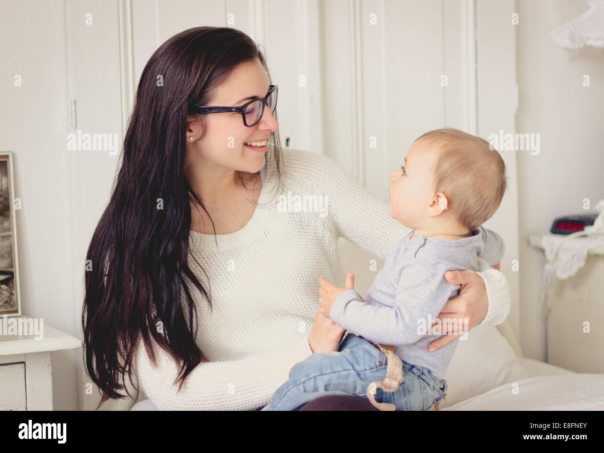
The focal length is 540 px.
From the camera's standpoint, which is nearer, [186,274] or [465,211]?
[465,211]

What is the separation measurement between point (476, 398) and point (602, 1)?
140 cm

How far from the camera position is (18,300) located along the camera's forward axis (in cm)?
163

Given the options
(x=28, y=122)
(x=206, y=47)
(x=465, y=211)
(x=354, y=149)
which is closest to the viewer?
(x=465, y=211)

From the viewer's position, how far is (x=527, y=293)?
2.23 meters

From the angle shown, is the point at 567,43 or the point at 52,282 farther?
the point at 567,43

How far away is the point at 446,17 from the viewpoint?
6.85 ft

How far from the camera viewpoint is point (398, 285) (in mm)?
1011

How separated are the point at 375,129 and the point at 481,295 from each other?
1.09m

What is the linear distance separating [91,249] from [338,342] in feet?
2.11

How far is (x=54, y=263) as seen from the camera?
5.53 feet

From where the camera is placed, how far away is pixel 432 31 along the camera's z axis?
2.07m

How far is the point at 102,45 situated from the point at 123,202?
0.69 meters

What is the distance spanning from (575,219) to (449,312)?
1.29 metres

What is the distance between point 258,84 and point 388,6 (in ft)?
3.35

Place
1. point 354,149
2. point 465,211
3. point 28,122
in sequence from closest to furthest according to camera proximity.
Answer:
point 465,211, point 28,122, point 354,149

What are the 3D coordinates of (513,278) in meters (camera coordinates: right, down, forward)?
(0.84, 0.21, 2.15)

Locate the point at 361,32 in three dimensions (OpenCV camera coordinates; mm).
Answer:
(220, -713, 1999)

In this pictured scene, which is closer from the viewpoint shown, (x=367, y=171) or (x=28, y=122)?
(x=28, y=122)

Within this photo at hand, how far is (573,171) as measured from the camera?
224cm

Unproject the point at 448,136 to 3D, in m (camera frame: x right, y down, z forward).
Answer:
(0.27, -0.17, 1.02)

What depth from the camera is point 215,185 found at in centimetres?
137

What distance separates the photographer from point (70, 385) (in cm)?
172
